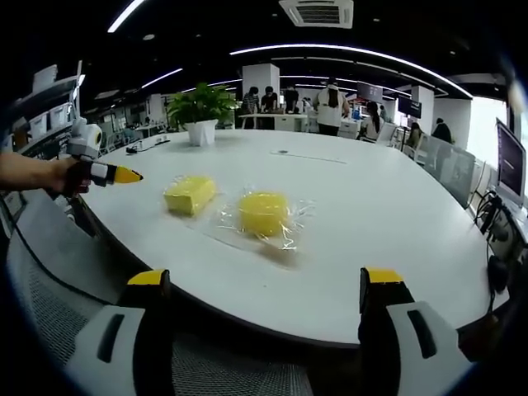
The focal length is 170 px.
> 4.8 cm of clearance, enough for the round block near (264, 212)? Return JSON.
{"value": false}
> What depth would a depth sensor at the camera report for the potted plant near (200, 110)? (Unit: cm) Return JSON.
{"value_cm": 71.5}
> Tell me how far it is between the white table near (388, 214) and the rectangular block near (190, 194). (Unit: cm) Return JSON.
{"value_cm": 39.1}
> What is the direct line distance between the potted plant near (200, 110) and the round block near (264, 212)? (Unit: cm) Return JSON.
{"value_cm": 70.0}
